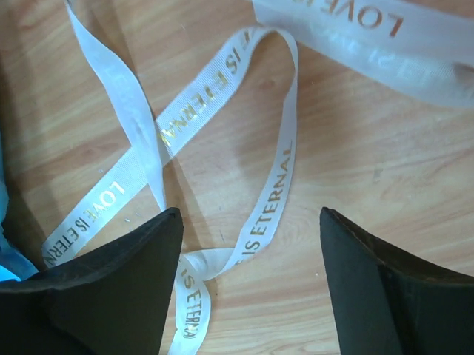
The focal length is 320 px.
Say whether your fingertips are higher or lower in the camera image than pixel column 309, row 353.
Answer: higher
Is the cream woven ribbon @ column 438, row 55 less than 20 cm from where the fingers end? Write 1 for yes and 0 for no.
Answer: 1
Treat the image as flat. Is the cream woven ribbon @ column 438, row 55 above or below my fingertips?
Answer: above
